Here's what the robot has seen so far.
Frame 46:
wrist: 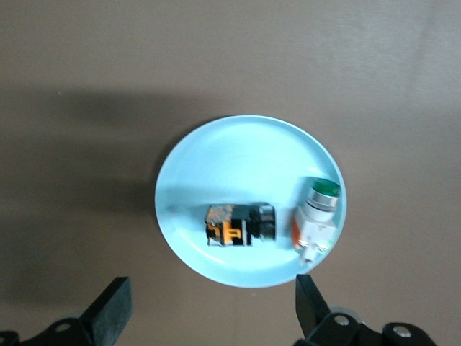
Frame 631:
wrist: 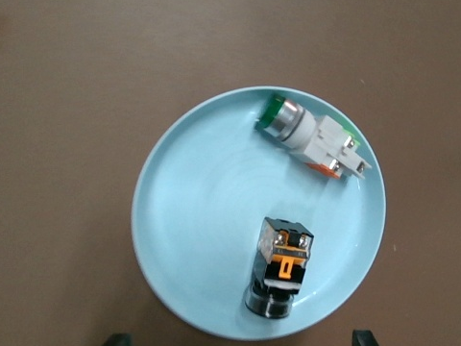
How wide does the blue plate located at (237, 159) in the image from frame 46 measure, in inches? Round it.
The blue plate located at (237, 159) in the image from frame 46: about 7 in.
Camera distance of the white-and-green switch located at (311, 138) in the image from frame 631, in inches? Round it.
Its depth is about 10 in.
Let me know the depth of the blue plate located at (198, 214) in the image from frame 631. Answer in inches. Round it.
I'd estimate 11 in.
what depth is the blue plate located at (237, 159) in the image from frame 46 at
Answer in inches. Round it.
About 11 in from the camera.
